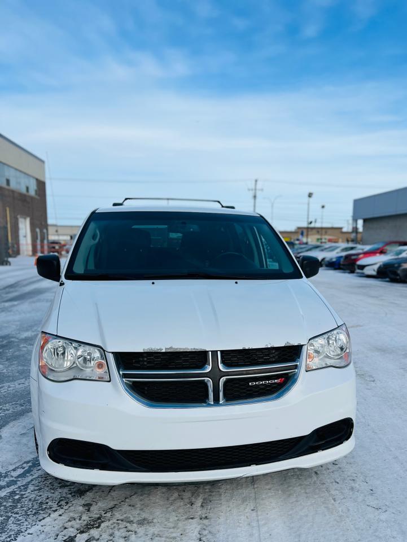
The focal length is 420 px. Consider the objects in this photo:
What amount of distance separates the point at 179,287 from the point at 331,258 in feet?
75.4

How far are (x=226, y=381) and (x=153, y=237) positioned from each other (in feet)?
5.86

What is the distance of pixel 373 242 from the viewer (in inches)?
1777

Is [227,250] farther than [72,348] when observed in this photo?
Yes

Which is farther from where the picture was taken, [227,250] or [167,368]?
[227,250]

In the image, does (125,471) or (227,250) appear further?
(227,250)

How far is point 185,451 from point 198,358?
0.46 m

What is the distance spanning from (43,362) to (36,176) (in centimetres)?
4840

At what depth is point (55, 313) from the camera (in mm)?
2617

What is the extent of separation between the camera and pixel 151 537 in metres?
2.14

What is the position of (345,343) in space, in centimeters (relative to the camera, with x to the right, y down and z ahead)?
(86, 44, 258)

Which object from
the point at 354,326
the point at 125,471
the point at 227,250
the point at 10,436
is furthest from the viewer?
the point at 354,326

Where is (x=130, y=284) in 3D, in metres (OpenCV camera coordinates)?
(-0.51, 0.09, 2.95)

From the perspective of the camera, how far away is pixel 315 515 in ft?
7.54

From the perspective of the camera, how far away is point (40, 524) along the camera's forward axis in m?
2.23

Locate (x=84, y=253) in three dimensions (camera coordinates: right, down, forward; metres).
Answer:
(-0.97, -0.15, 3.47)

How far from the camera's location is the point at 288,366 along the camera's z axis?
2.30 metres

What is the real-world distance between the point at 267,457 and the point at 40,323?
5.70m

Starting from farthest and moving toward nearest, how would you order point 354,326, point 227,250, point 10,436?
point 354,326
point 227,250
point 10,436

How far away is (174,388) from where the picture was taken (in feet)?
7.16

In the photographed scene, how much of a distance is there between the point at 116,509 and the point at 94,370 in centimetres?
83

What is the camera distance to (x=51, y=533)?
2.17 m

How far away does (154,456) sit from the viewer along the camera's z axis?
7.01 ft
